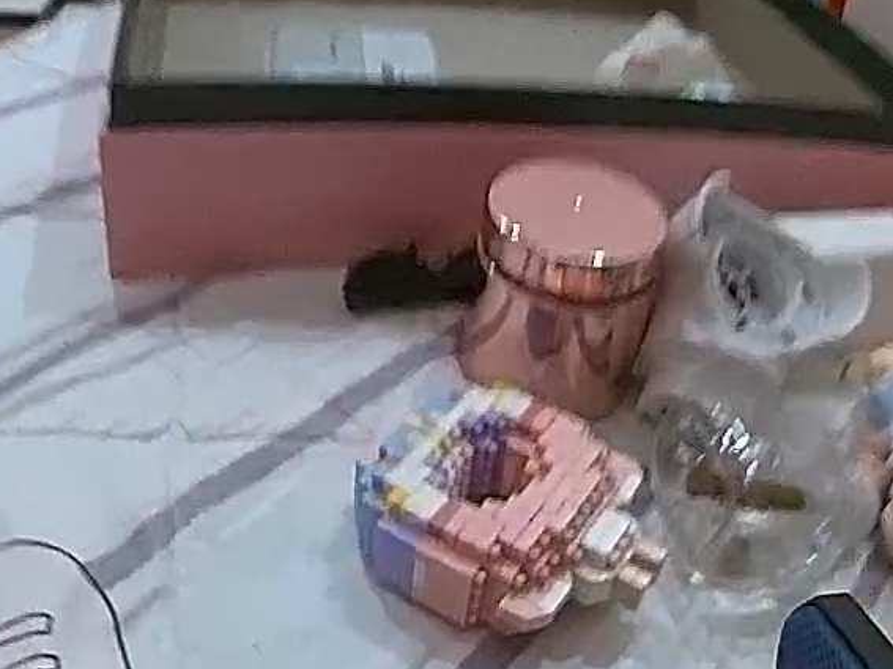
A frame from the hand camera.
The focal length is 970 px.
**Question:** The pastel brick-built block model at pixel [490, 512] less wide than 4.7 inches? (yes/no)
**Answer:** Yes.

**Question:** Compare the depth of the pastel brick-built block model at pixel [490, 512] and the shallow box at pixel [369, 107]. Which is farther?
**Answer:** The shallow box.

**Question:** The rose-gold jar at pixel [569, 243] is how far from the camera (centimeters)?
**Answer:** 22 centimeters.

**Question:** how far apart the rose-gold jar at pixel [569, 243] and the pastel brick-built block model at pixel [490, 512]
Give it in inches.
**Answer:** 3 inches.

